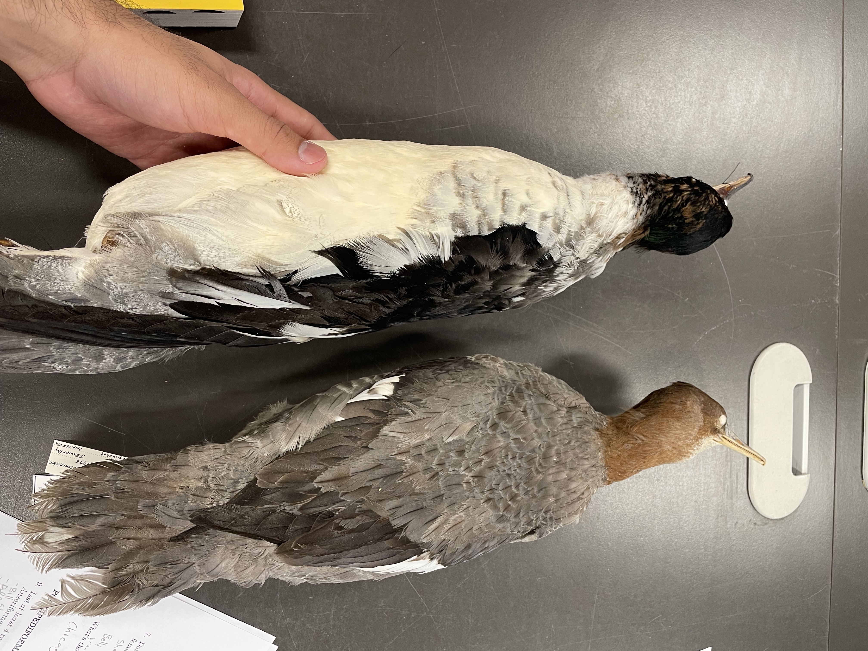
The scene depth at the white specimen tag is 0.443 m.
